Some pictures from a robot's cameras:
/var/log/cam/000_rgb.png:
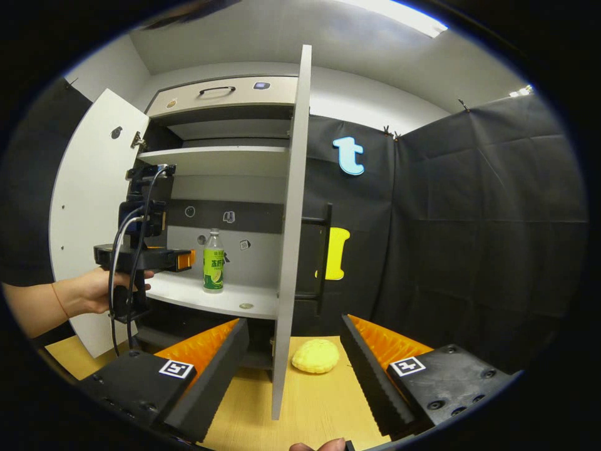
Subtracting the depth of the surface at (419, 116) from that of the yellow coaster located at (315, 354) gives -0.98 m.
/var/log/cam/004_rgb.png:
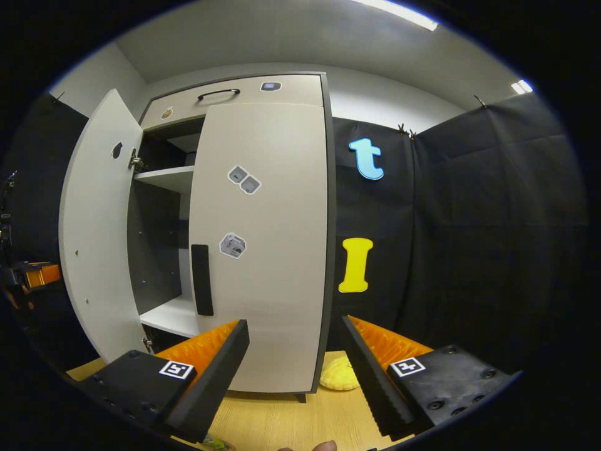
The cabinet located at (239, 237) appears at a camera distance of 0.35 m.
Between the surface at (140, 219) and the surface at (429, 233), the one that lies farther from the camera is the surface at (429, 233).
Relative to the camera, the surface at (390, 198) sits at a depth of 1.01 m.
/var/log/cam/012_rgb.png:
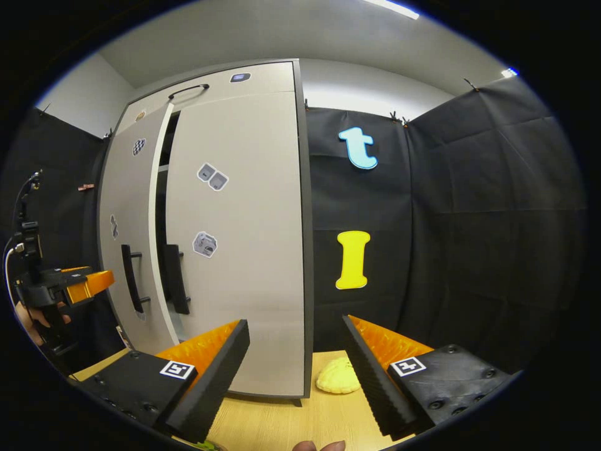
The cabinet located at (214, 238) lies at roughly 0.32 m from the camera.
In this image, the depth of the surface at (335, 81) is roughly 1.13 m.
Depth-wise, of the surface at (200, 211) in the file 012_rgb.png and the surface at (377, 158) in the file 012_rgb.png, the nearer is the surface at (200, 211) in the file 012_rgb.png.
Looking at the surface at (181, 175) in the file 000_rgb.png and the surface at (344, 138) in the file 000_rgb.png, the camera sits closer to the surface at (181, 175) in the file 000_rgb.png.
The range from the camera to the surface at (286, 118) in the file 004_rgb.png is 0.37 m.
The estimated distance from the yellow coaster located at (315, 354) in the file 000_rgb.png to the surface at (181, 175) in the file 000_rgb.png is 0.91 m.
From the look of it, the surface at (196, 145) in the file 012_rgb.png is 0.32 m from the camera.
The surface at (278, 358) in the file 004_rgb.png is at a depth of 0.35 m.
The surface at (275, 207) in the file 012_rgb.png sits 0.32 m from the camera.
